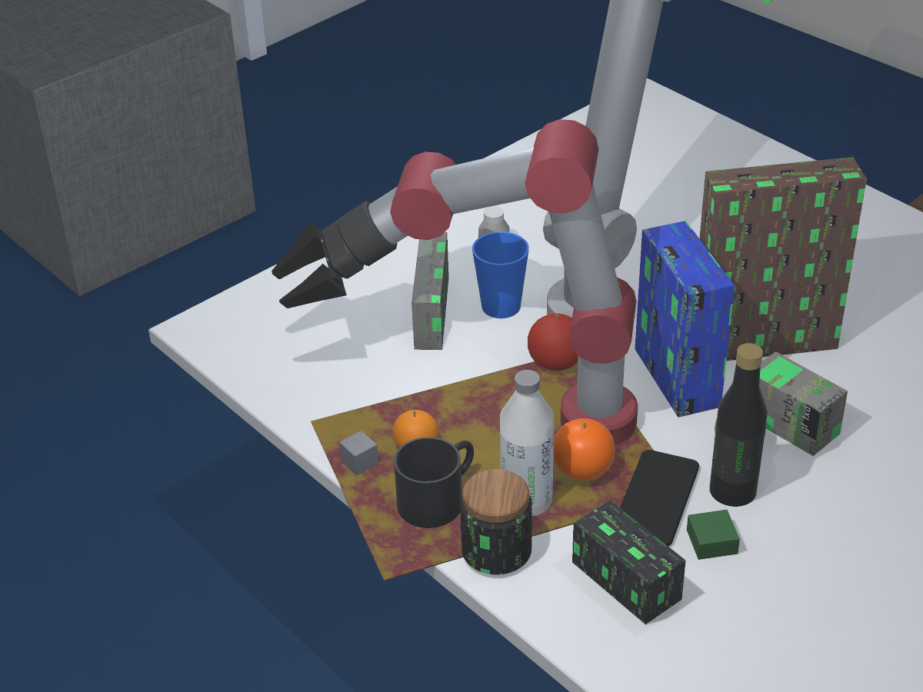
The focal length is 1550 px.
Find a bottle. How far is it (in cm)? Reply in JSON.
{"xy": [529, 439], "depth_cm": 186.7}
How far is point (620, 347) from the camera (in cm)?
194.3
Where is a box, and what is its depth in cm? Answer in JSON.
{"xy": [683, 317], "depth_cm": 199.3}
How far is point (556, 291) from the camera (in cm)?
225.7
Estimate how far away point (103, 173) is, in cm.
370.2
